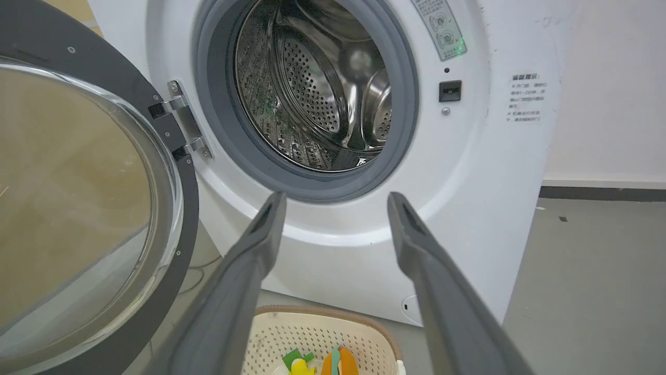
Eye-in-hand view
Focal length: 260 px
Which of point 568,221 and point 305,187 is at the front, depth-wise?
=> Point 305,187.
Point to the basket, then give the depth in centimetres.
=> 291,338, 49.2 centimetres
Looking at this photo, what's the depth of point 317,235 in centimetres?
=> Around 47.7 centimetres.
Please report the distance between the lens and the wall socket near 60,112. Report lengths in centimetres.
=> Not visible.
